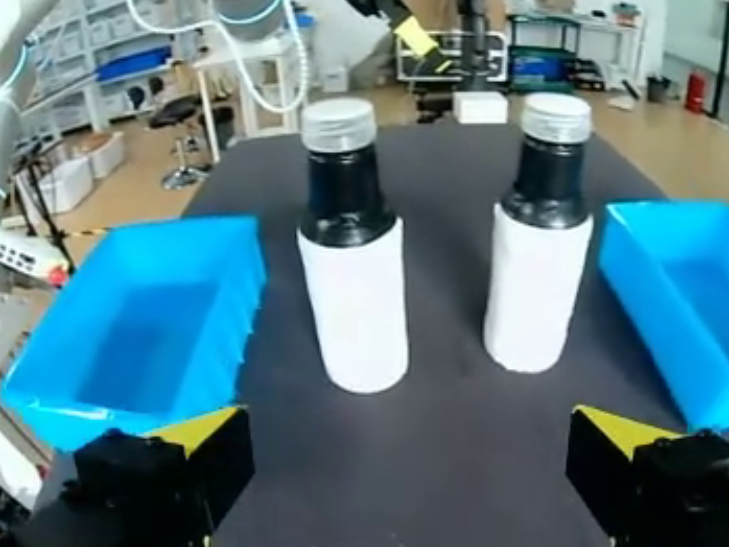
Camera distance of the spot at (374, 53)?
About 153.5 in.

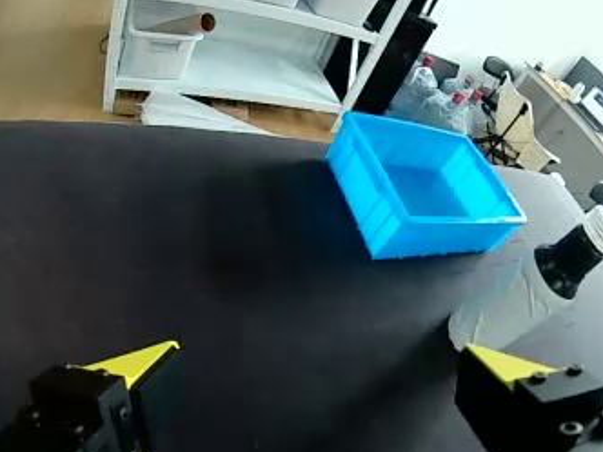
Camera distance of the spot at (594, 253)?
About 9.8 in.

